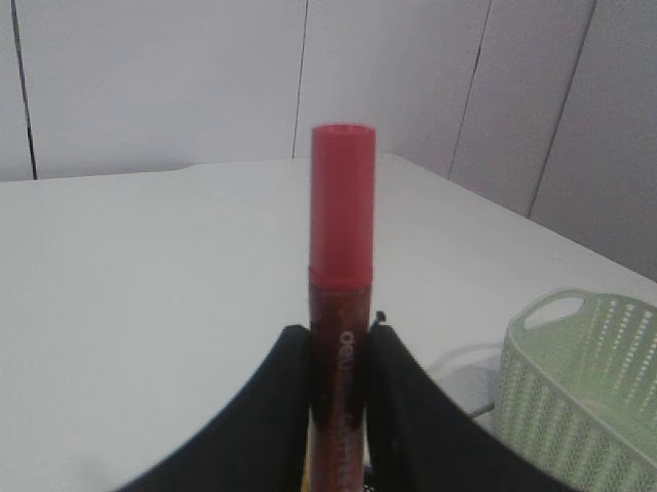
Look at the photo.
the depth at pixel (x=107, y=409) in centimetres? Roughly is fine. Just the number.
35

Q: distance between pixel (x=107, y=409) and pixel (x=179, y=27) in centimetres? Roughly is fine. Just the number.
56

Please report the distance between the lens and pixel (x=112, y=411). (in centimetres) Roughly is fine. Just the number.
35

How far back from the lens is pixel (x=434, y=270) in centimetres? Roughly is fine. Just the number.
59

How far away from the viewer does pixel (x=519, y=42) sit in centimetres? Roughly is fine. Just the number.
104

How far is pixel (x=36, y=359) from me, looking through this camera in centimetres? Roughly is fine. Just the number.
38

Please report how much more distance separates the camera from pixel (x=179, y=27) than from pixel (x=607, y=310). (in centimetres) Roughly is fine. Just the number.
33

